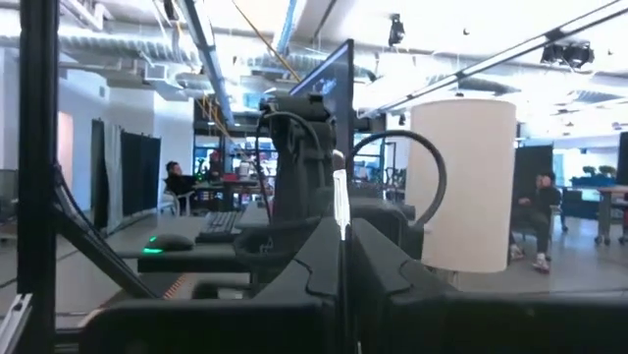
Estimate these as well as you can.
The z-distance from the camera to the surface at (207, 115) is 4.75 m.
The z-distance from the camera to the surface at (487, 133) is 0.46 m.
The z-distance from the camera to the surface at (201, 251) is 0.87 m.
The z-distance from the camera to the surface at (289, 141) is 0.38 m.
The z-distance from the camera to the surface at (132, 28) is 3.83 m.
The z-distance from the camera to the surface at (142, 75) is 4.46 m.
